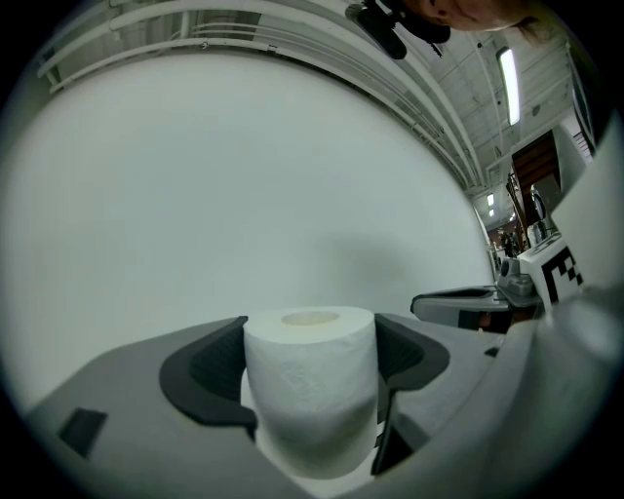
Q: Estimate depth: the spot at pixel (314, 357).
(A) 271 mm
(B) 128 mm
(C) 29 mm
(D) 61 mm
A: D
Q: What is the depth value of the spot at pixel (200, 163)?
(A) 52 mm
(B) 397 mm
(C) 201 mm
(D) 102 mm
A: C
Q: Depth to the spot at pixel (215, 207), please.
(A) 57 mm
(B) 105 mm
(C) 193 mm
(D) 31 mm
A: C
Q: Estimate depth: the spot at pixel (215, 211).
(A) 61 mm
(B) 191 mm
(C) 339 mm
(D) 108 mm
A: B
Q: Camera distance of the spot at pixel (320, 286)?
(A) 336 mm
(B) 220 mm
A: B
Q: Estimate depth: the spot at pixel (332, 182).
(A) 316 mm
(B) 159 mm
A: A
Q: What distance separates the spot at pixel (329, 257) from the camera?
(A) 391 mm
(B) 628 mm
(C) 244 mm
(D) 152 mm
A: C
